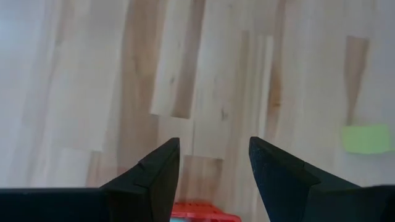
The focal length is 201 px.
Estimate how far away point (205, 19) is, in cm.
23.6
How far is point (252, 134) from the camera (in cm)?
23.0
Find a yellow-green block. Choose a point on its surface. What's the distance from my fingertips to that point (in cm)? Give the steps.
Where the fingertips would meet: at (217, 147), depth ≈ 11.0 cm
Yellow-green block: at (366, 139), depth ≈ 20.9 cm
Forward = object depth − fingertip depth = 20.9 − 11.0 = 9.9 cm
Right of the fingertips ≈ 16.7 cm
Down from the fingertips ≈ 0.9 cm
Total distance = √(forward² + right² + down²) = √(9.9² + 16.7² + 0.9²) = 19.4 cm
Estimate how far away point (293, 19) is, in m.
0.25
